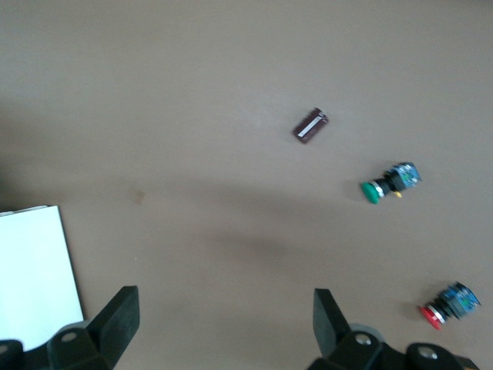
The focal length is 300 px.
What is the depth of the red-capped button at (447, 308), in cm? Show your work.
Real size: about 8.1 cm
Opposite edges: (429, 322), (471, 290)
Size in the image = sqrt((471 - 429)^2 + (322 - 290)^2) = 53 px
Depth = focal length * real size / size in the image = 300 * 8.1 / 53 = 45.8 cm
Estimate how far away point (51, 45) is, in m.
0.507
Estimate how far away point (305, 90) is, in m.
0.473
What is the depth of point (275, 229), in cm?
50.4
